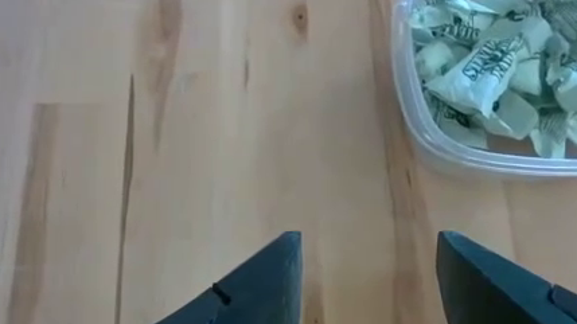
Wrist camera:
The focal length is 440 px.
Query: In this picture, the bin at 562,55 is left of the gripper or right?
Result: right
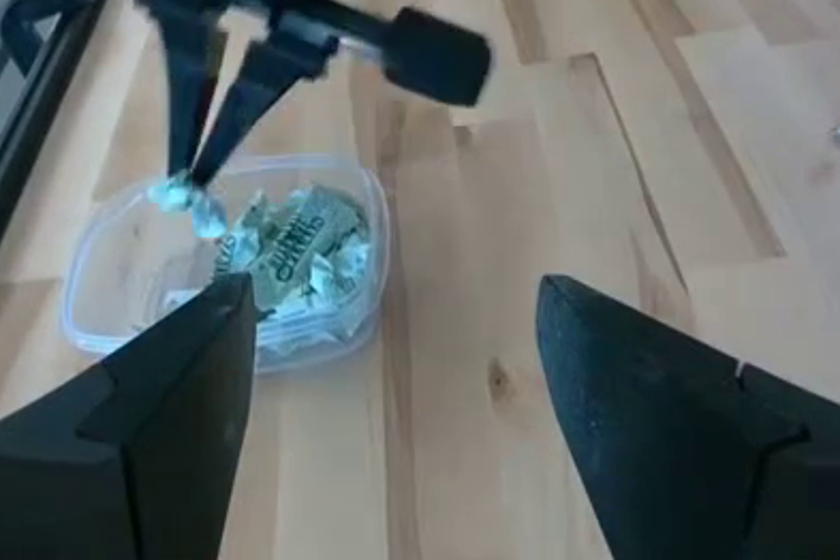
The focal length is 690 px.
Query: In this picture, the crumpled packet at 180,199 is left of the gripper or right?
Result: left
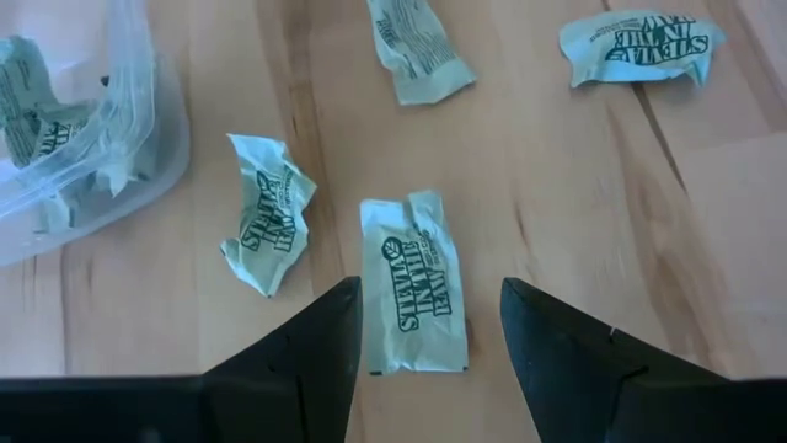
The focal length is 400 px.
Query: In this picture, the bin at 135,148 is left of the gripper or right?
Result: left
